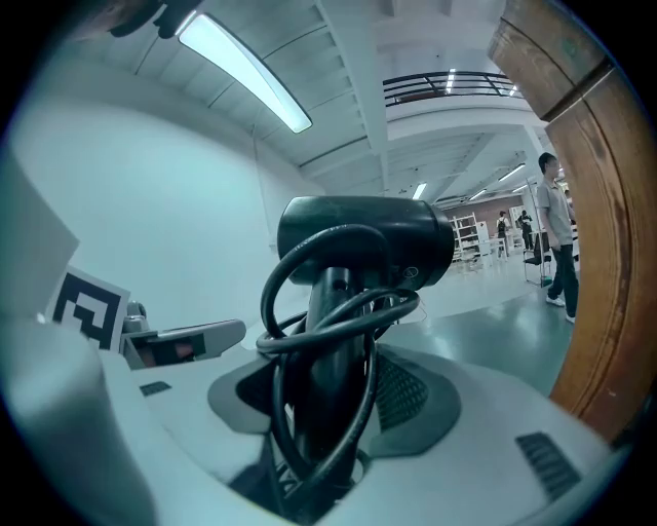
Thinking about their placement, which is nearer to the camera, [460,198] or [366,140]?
[366,140]

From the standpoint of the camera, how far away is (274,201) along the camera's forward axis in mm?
1485

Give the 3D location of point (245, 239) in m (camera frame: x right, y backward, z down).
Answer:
(-0.646, -1.078, -0.203)

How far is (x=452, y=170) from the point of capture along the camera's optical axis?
3.01m

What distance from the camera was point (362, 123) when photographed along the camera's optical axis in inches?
59.45

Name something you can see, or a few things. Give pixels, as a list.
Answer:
- cord (339, 320)
- person (559, 240)
- barrel (358, 248)

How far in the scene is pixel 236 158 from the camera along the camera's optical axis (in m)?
1.06

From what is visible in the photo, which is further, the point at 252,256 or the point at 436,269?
the point at 252,256

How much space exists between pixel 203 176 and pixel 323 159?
1796 mm

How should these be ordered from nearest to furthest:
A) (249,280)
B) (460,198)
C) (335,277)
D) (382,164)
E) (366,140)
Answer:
1. (335,277)
2. (249,280)
3. (366,140)
4. (382,164)
5. (460,198)

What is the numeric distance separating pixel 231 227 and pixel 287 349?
45.93 inches

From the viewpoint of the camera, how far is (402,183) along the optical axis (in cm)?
356.0

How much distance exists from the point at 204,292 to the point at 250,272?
0.38 metres

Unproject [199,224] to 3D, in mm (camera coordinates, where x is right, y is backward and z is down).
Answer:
(-789, -748, -254)

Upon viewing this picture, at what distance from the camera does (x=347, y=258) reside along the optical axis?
0.11m

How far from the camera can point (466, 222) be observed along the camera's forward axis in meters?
4.61

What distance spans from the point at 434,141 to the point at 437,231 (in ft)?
10.76

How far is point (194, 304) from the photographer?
651mm
